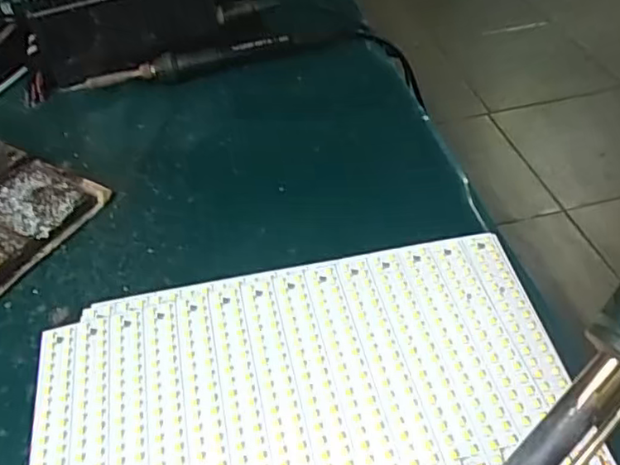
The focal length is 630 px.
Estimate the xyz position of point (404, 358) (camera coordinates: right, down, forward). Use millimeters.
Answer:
(46, 62, 308)

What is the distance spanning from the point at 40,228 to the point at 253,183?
0.452 ft

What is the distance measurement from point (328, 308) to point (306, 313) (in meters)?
0.012

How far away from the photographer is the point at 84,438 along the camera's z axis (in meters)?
0.291

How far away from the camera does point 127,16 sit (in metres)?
0.492

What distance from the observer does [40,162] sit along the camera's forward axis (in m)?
0.451

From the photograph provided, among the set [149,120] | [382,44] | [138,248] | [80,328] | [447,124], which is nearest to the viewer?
[80,328]

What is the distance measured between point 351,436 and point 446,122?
1.431 meters

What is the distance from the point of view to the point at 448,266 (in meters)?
0.347

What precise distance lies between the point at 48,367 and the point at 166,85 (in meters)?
0.269

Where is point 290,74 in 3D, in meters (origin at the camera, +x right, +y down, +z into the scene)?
(-0.016, -0.129, 0.513)

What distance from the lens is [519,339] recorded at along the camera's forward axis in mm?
312

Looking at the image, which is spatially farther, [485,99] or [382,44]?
[485,99]

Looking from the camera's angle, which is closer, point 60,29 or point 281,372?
point 281,372

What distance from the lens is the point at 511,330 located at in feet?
1.037

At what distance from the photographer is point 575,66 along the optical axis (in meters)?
1.676

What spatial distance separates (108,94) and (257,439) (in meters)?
0.331

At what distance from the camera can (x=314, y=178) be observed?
43.0cm

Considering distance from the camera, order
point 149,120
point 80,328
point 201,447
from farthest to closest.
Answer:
point 149,120
point 80,328
point 201,447

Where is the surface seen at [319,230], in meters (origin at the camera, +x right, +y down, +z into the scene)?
(0.006, -0.001, 0.397)

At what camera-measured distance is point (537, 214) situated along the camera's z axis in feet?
4.536

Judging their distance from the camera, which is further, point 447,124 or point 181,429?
point 447,124

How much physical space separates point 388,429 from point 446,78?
1.509 meters
